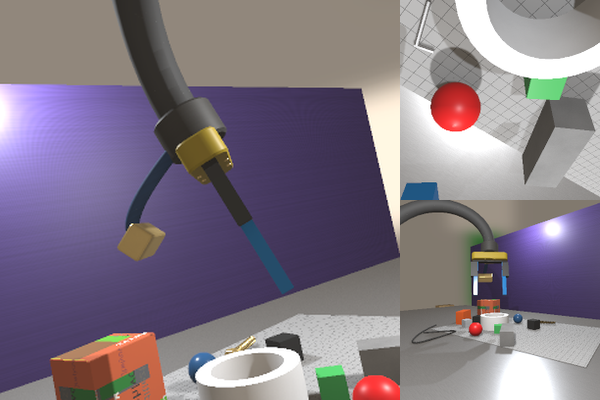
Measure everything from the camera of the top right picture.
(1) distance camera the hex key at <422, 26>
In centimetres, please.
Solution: 19.9 centimetres
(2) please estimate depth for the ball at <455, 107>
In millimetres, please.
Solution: 212 millimetres
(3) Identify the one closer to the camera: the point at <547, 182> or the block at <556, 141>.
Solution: The block at <556, 141>
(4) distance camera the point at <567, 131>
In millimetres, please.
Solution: 233 millimetres
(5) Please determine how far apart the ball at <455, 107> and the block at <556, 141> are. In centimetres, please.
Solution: 9.6 centimetres
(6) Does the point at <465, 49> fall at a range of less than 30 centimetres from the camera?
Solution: Yes
